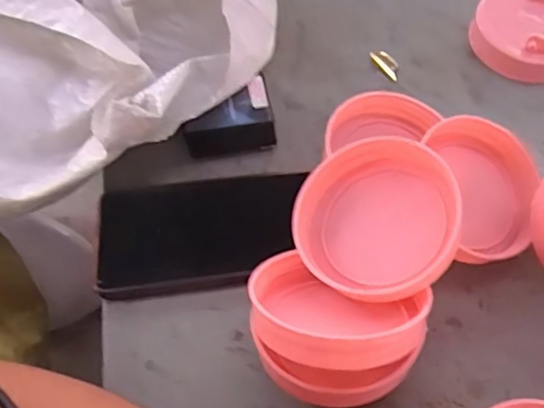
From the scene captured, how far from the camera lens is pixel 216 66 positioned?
1.387 feet

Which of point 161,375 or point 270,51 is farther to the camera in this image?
point 270,51

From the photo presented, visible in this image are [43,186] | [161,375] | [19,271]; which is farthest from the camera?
[19,271]

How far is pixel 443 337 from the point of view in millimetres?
332

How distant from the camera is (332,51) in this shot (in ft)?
1.574

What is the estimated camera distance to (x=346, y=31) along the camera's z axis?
0.490m

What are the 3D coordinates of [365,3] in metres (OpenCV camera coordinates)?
(0.087, -0.176, 0.507)

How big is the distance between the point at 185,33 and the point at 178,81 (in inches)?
4.05

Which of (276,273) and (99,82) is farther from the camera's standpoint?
(99,82)

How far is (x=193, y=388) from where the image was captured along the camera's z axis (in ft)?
1.087

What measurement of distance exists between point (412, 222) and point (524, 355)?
11.5 cm

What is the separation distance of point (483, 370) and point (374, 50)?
281mm

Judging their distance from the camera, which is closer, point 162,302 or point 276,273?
point 276,273

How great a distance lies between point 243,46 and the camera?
0.411m

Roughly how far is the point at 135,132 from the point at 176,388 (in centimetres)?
16.4

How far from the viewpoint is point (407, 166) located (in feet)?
1.083

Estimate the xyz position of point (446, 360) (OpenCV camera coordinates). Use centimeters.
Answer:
(10.9, 9.8, 32.6)

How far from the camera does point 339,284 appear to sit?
31.5 cm

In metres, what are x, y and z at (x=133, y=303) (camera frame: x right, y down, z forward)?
(-0.083, 0.064, 0.367)

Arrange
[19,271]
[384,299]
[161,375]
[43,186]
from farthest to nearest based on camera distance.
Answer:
[19,271]
[43,186]
[161,375]
[384,299]

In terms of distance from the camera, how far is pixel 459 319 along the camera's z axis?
0.336 m

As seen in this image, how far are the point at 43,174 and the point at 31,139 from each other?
0.098ft
